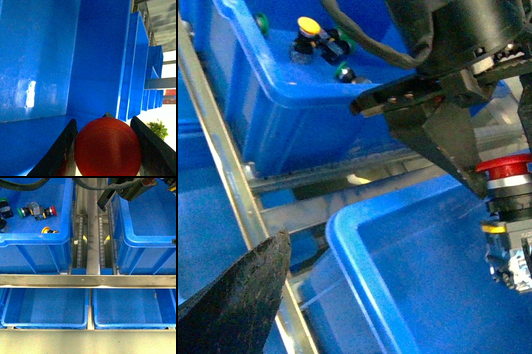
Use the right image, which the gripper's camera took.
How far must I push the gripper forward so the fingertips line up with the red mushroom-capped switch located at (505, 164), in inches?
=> 3.5 in
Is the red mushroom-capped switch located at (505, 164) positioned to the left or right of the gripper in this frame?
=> right
